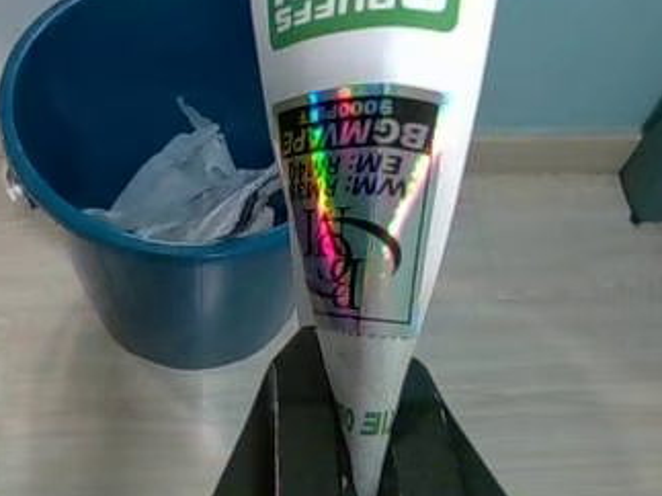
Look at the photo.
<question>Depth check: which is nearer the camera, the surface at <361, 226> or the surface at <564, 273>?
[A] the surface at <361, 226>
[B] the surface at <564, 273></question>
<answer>A</answer>
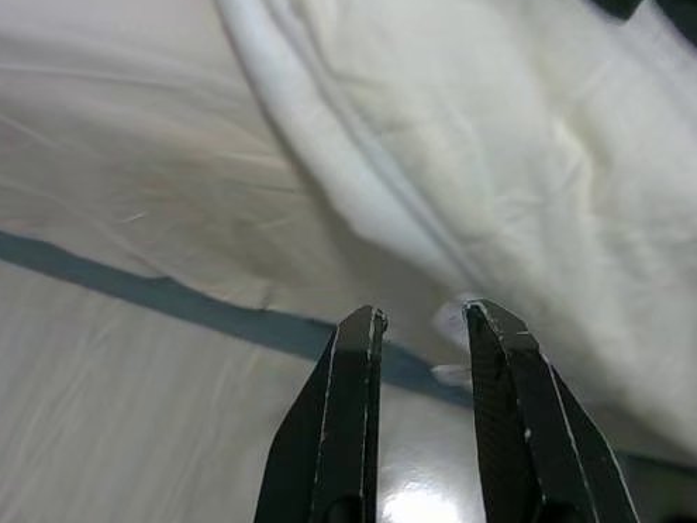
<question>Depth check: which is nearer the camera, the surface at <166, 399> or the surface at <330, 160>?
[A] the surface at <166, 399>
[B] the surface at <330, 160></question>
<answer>B</answer>
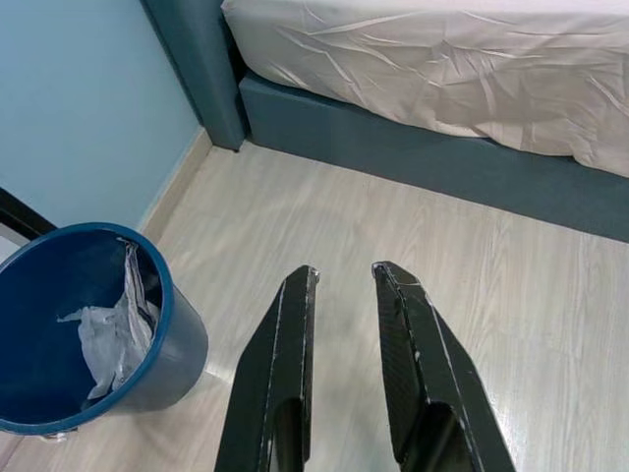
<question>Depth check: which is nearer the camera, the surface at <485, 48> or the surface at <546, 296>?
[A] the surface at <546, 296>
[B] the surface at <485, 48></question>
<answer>B</answer>
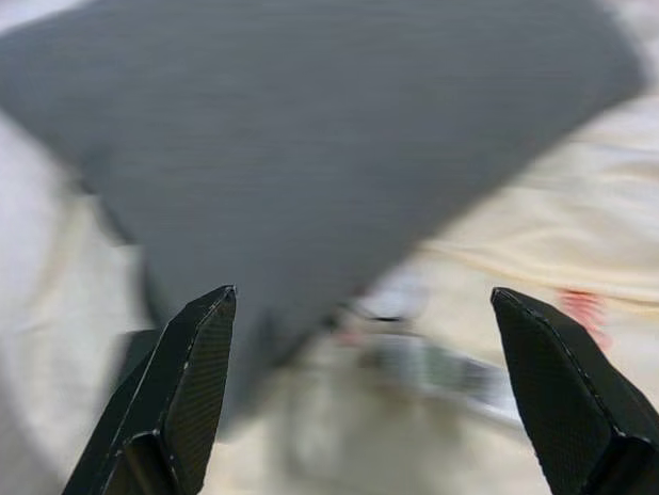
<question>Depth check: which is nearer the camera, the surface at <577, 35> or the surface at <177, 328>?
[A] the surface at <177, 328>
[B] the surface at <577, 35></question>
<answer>A</answer>
